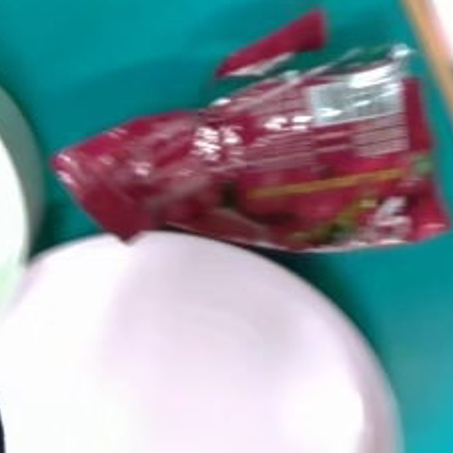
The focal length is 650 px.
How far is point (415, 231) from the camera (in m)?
0.24
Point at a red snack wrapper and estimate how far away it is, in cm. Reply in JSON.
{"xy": [291, 169], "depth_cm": 23.5}
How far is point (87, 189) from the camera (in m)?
0.23
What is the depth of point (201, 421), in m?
0.28
